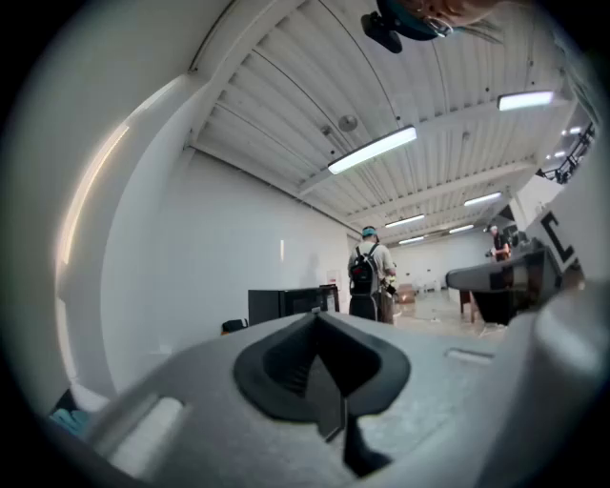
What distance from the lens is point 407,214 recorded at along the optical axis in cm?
394.2

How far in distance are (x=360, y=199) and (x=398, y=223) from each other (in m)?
1.565

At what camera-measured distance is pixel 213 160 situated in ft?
5.376

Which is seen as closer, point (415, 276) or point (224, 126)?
point (224, 126)

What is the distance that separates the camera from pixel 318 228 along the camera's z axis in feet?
10.170

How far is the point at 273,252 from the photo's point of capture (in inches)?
83.45

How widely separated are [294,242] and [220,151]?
5.967 ft

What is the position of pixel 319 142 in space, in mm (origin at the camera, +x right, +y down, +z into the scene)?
(147, -1377, 1765)

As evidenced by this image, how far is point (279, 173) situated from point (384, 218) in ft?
11.331

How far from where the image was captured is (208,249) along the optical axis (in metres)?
1.455

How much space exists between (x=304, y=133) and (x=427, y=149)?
2.040 metres

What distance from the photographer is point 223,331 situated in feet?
4.381

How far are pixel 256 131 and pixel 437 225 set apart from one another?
5938 mm

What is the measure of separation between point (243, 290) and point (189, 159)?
181.2 cm

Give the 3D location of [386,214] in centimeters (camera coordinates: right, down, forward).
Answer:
(230.6, -78.8, 395.0)

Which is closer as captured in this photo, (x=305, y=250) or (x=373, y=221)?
(x=305, y=250)

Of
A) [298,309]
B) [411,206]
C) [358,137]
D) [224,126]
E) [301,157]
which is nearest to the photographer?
[298,309]

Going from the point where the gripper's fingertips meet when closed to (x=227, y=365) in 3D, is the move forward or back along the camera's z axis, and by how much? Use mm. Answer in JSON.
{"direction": "back", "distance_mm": 64}

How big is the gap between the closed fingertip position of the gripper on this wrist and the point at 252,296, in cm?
78.3

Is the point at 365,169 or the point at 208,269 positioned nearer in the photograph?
the point at 208,269

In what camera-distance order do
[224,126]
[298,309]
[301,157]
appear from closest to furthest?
1. [298,309]
2. [224,126]
3. [301,157]

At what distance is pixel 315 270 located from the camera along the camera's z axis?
8.964 ft

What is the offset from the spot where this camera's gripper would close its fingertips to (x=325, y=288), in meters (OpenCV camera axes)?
(0.082, 0.206, 0.653)

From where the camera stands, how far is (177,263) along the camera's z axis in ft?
3.846

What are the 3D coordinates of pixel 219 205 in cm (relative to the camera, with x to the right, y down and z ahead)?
(-115.1, -46.2, 164.5)

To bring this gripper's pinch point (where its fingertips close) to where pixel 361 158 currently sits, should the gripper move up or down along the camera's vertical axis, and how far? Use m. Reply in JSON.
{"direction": "up", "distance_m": 1.091}

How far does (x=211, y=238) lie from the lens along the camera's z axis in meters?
1.501
